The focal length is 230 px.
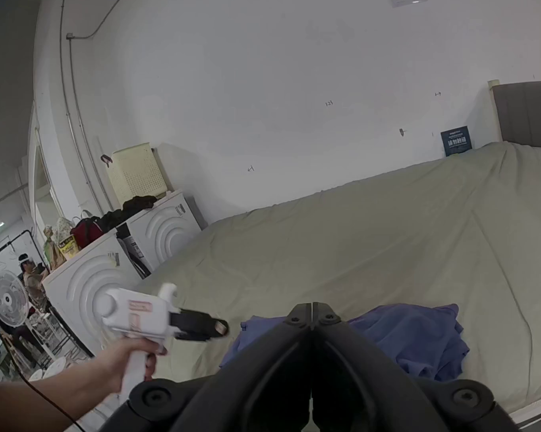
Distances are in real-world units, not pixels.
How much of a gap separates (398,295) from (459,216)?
31.5 cm

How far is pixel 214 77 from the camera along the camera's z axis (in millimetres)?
1338

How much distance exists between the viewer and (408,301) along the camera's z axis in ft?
1.136

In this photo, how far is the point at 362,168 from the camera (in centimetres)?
121.9

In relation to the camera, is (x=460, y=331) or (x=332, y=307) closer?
(x=460, y=331)

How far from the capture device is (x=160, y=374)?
455 millimetres

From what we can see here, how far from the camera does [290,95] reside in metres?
1.208

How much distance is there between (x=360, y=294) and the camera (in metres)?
0.427

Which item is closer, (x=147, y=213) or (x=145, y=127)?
(x=147, y=213)

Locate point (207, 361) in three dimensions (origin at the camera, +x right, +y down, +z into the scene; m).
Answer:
(-0.156, 0.329, 0.442)

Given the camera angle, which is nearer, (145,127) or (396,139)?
(396,139)

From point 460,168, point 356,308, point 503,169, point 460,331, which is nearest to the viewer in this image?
point 460,331

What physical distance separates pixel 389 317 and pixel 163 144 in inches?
78.64

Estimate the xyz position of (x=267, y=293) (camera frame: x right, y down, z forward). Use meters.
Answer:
(-0.013, 0.207, 0.586)

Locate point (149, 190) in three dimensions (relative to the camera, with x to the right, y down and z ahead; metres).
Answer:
(-0.986, -0.198, 1.671)

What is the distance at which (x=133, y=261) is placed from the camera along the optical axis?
4.319 feet

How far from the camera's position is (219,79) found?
1.330 metres

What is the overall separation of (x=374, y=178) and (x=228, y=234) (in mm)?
848

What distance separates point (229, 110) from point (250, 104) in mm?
164

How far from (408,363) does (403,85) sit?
1.271 meters

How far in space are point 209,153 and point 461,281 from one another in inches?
64.60

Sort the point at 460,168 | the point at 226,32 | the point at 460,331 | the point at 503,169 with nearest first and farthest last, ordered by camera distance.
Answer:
the point at 460,331, the point at 503,169, the point at 460,168, the point at 226,32

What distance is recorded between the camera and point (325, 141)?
124.5 cm
